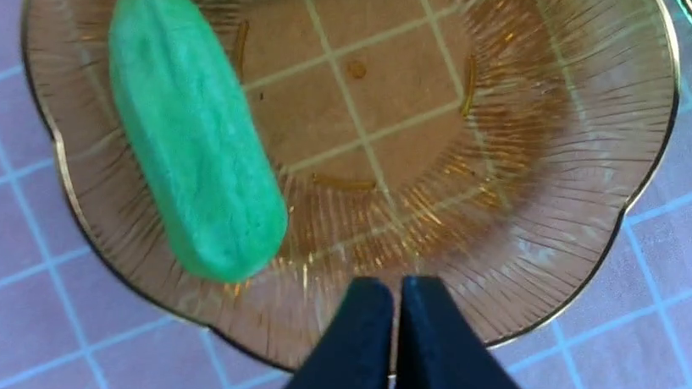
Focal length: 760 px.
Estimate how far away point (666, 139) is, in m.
0.306
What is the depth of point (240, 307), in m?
0.297
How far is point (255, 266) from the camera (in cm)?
28.0
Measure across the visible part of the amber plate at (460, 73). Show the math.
Real size ≈ 24.6 cm
Edge pixels: (36, 99), (677, 99)
Apparent size = 677 − 36 = 641 px
